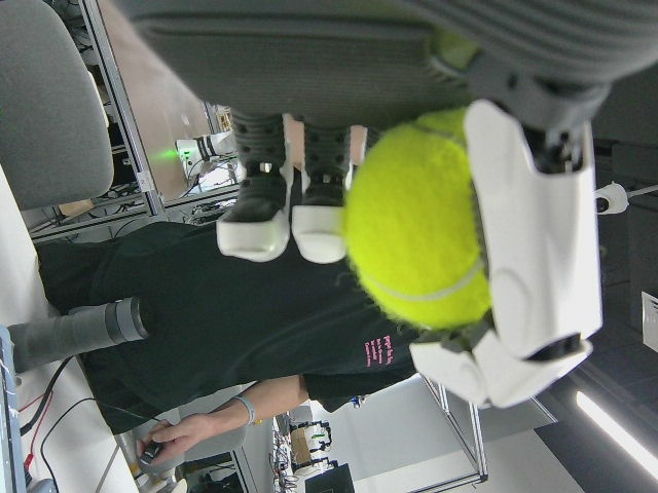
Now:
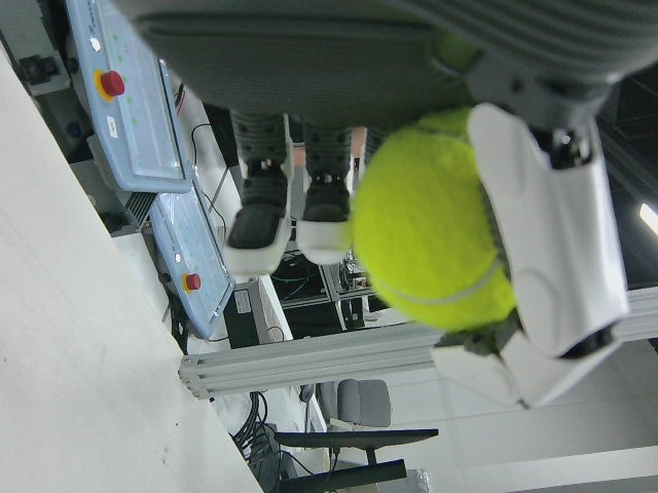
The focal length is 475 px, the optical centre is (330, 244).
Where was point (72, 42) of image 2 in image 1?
out of view
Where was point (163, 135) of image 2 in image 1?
out of view
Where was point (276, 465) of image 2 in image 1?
out of view
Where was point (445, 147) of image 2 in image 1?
moved
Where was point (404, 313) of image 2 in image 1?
moved
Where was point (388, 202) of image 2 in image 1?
moved
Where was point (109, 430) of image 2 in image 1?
out of view
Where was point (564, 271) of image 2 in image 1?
moved
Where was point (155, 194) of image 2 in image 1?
out of view
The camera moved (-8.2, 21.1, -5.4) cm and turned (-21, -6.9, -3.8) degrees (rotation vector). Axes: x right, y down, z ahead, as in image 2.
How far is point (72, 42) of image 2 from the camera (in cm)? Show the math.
Same point in image 1: out of view, so can't triangulate
Depth by eye ≈ 55.2 cm
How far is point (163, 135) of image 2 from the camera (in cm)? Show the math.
Same point in image 1: out of view, so can't triangulate
Depth by eye ≈ 71.7 cm
